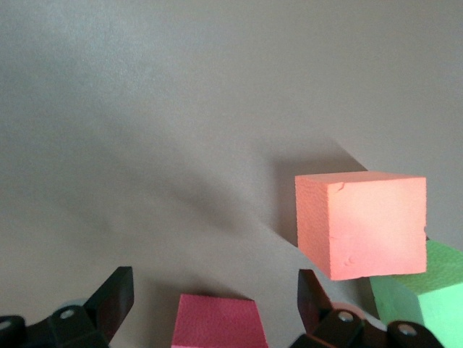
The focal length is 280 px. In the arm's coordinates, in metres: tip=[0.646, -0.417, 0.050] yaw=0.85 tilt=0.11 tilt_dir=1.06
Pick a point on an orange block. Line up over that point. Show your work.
Orange block: at (362, 219)
Where the gripper would land: (213, 252)
Offset right in the picture ≈ 0.086 m
Offset up in the picture ≈ 0.036 m
Picture right, in the arm's axes = (cos(yaw), sin(yaw)) = (cos(0.85), sin(0.85)) = (0.660, 0.751)
Picture up, in the arm's axes = (-sin(yaw), cos(yaw)) = (-0.751, 0.660)
Move = offset right * picture right + offset up * picture up = 0.086 * (0.660, 0.751) + 0.036 * (-0.751, 0.660) = (0.030, 0.088) m
Target = tip + move = (0.646, -0.417) + (0.030, 0.088) = (0.676, -0.329) m
Distance to move = sqrt(0.030^2 + 0.088^2) = 0.093 m
Lined up before moving (within 0.02 m)? 0.093 >= 0.02, so no
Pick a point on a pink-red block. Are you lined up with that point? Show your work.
Pink-red block: at (210, 322)
Where the gripper would land: (213, 252)
Offset right in the picture ≈ -0.004 m
Offset up in the picture ≈ -0.037 m
Picture right, in the arm's axes = (cos(yaw), sin(yaw)) = (cos(0.85), sin(0.85)) = (0.660, 0.751)
Picture up, in the arm's axes = (-sin(yaw), cos(yaw)) = (-0.751, 0.660)
Move = offset right * picture right + offset up * picture up = -0.004 * (0.660, 0.751) + (-0.037) * (-0.751, 0.660) = (0.025, -0.027) m
Target = tip + move = (0.646, -0.417) + (0.025, -0.027) = (0.671, -0.444) m
Distance to move = sqrt(0.025^2 + (-0.027)^2) = 0.037 m
Lined up (within 0.02 m)? 0.037 >= 0.02, so no
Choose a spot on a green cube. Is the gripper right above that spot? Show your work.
Green cube: at (427, 299)
Where the gripper would land: (213, 252)
Offset right in the picture ≈ 0.130 m
Offset up in the picture ≈ -0.016 m
Picture right, in the arm's axes = (cos(yaw), sin(yaw)) = (cos(0.85), sin(0.85)) = (0.660, 0.751)
Picture up, in the arm's axes = (-sin(yaw), cos(yaw)) = (-0.751, 0.660)
Move = offset right * picture right + offset up * picture up = 0.130 * (0.660, 0.751) + (-0.016) * (-0.751, 0.660) = (0.098, 0.087) m
Target = tip + move = (0.646, -0.417) + (0.098, 0.087) = (0.744, -0.330) m
Distance to move = sqrt(0.098^2 + 0.087^2) = 0.131 m
Lined up (within 0.02 m)? 0.131 >= 0.02, so no
